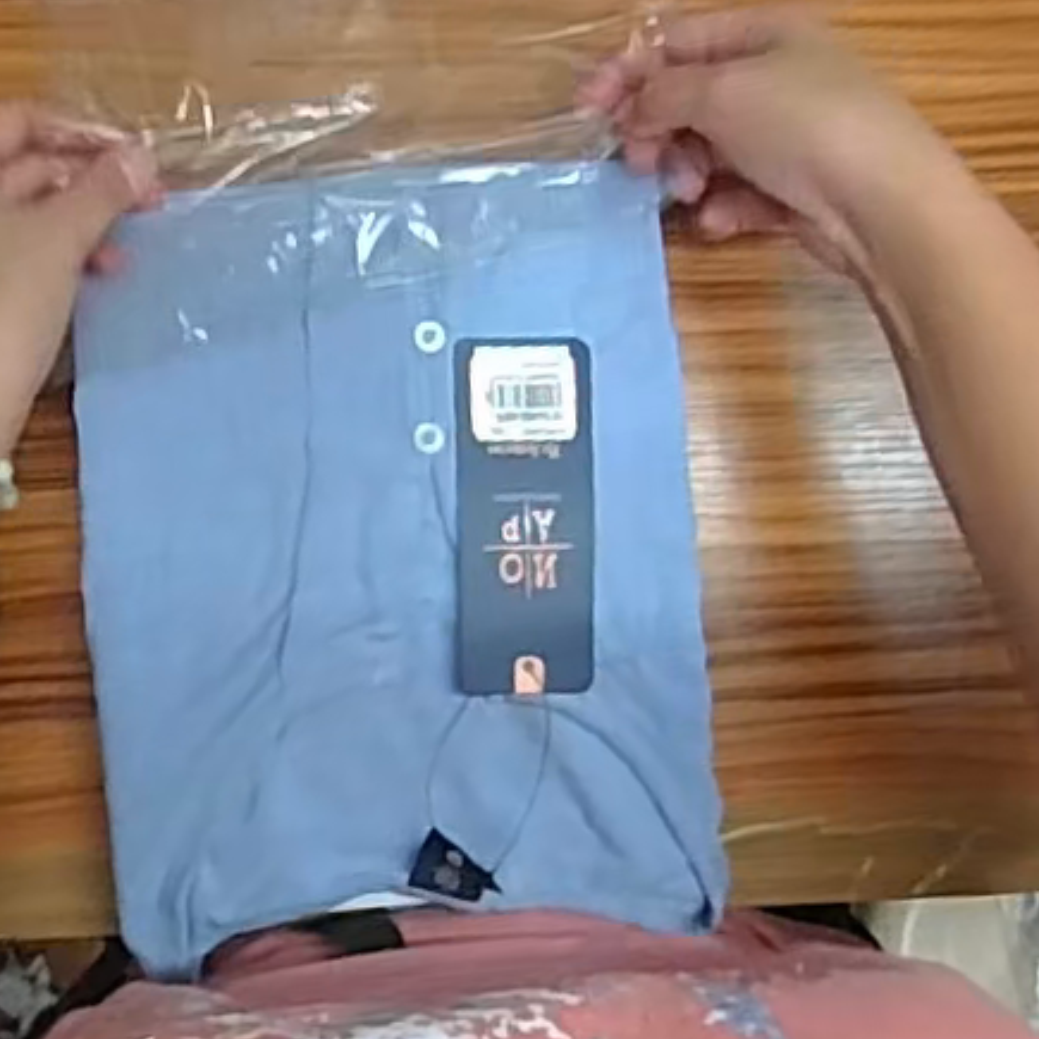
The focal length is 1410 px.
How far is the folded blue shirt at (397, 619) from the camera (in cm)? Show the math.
Edge pixels: (397, 165), (397, 910)
Real size ≈ 25.4 cm
Size in pixels = 910 - 165 = 745 px
Distance = focal length * real size / size in pixels = 1410 * 25.4 / 745 = 48.1 cm
